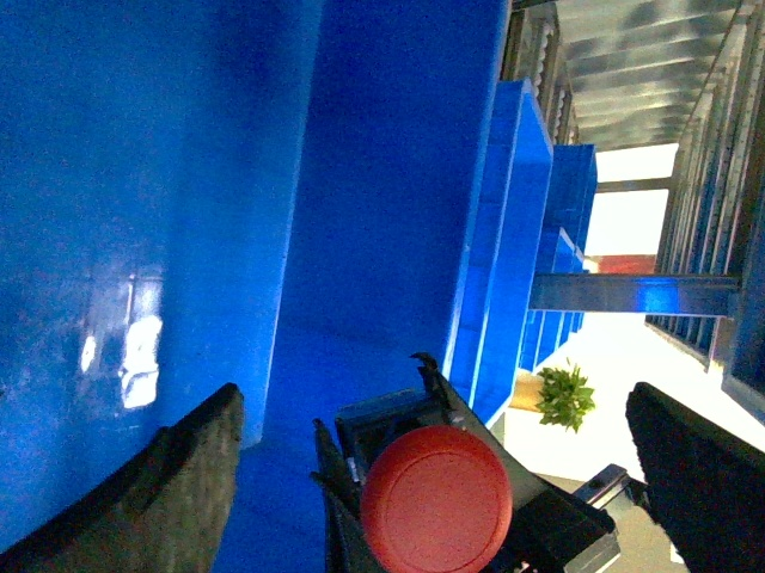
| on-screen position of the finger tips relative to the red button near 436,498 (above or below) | above |
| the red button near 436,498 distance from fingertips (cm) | 5 |
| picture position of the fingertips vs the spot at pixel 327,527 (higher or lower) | higher |
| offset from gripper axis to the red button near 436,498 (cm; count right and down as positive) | 1, 5 |
